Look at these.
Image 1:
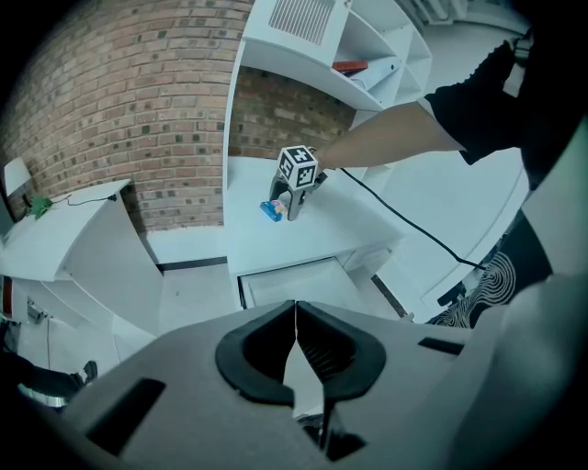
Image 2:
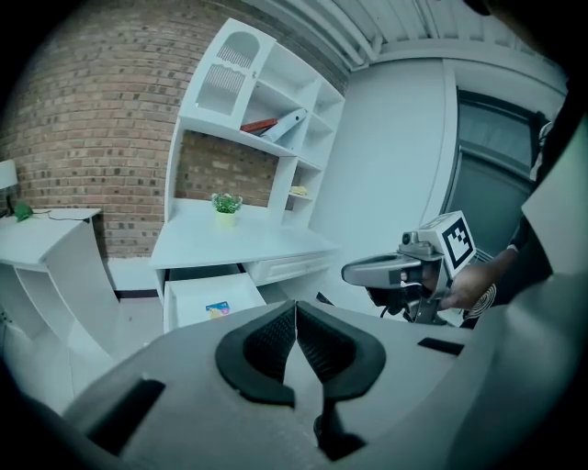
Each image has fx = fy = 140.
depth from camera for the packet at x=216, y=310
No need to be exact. I'd say 0.47 m.
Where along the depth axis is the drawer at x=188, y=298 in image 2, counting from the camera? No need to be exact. Maybe 0.46 m.
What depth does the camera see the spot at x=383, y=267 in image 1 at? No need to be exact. Roughly 1.18 m from the viewpoint.
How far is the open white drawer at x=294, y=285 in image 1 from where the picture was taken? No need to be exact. Its depth is about 0.48 m.
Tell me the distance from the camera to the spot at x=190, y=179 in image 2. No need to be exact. Somewhere near 0.78 m.
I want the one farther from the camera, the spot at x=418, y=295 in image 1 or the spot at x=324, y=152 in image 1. I'd go with the spot at x=418, y=295 in image 1.
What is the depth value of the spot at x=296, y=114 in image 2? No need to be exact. The depth is 0.72 m.
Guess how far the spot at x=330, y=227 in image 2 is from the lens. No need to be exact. Maybe 1.30 m.
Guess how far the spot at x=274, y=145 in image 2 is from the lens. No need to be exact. That's 0.74 m.
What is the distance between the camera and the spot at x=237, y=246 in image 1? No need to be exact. Its depth is about 0.30 m.
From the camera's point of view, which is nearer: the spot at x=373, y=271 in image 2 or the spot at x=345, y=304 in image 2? The spot at x=373, y=271 in image 2 is nearer the lens.
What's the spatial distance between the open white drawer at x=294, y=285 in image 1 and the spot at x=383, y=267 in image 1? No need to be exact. I get 1.12 m.
